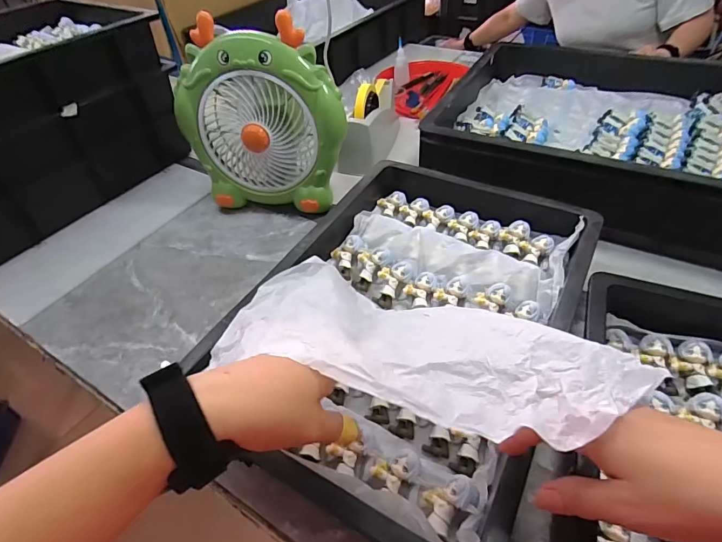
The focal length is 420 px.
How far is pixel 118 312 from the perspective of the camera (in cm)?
56.4

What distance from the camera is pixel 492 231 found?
0.568 meters

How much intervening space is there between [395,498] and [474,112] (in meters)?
0.653

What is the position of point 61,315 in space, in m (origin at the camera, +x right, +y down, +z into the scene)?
(-0.415, 0.062, 0.575)

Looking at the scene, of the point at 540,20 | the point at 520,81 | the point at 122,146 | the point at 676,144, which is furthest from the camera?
the point at 540,20

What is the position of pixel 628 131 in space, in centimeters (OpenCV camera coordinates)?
(41.6, -21.6, 66.4)

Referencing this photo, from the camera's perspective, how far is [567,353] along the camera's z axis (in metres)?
0.283

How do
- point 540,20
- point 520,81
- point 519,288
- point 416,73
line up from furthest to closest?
point 540,20, point 416,73, point 520,81, point 519,288

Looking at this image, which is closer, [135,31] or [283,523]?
[283,523]

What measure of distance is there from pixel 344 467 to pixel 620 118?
676 mm

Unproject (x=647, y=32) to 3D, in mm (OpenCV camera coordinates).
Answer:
(690, -574, 1030)

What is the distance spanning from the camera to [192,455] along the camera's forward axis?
8.04 inches

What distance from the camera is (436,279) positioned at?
517mm

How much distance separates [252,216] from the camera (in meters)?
0.703

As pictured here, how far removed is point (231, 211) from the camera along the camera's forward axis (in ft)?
2.326

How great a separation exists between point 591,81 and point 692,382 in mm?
627

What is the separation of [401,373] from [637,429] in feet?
0.442

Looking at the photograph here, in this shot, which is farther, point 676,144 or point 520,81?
point 520,81

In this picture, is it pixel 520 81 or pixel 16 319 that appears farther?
pixel 520 81

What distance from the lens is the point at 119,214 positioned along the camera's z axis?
0.724m

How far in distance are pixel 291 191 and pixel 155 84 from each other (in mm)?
330

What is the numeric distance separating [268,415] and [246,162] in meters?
0.595

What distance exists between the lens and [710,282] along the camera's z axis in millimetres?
548
